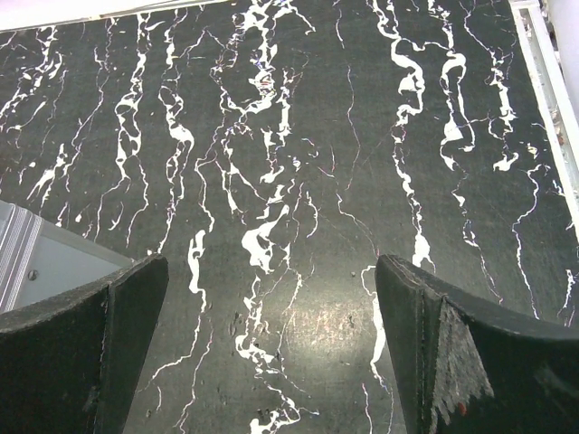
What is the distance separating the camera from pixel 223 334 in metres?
0.27

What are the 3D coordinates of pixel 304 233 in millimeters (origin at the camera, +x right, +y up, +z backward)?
(11, -11, -287)

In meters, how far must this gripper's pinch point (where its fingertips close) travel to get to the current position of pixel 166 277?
0.04

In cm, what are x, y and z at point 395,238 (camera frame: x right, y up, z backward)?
(8.2, -1.4, -27.5)

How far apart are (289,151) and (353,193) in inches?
2.73

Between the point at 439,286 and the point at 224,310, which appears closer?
the point at 439,286

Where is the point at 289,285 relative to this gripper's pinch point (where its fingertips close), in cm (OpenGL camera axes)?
(0.8, -3.3, -12.5)

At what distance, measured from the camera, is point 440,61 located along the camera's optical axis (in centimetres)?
32.7

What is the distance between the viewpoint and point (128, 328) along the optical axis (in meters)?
0.11

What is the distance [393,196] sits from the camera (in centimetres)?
28.7

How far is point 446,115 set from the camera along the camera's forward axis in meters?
0.31

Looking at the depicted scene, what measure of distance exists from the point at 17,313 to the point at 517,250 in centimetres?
29.0

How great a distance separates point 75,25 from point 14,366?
0.49 m

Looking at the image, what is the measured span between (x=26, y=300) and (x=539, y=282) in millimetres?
322

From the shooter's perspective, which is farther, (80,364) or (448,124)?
(448,124)

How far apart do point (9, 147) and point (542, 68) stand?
523 millimetres

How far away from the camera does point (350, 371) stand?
9.71 inches

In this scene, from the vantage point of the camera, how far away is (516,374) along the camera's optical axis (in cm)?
6.2

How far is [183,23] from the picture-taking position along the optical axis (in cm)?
39.6

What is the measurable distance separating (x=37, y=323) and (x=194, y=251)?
0.735ft

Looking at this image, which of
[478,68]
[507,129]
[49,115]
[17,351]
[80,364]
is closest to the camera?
[17,351]

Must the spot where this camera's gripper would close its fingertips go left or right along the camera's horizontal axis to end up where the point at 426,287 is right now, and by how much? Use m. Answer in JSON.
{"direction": "right", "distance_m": 0.047}

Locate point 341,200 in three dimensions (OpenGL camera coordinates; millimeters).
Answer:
(42, 17, -293)

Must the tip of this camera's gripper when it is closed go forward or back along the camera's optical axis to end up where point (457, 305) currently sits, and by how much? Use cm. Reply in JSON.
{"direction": "back", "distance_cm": 6.1}

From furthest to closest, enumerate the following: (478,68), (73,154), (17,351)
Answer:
(73,154)
(478,68)
(17,351)

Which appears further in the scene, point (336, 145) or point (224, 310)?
point (336, 145)

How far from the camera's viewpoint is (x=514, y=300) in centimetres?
24.7
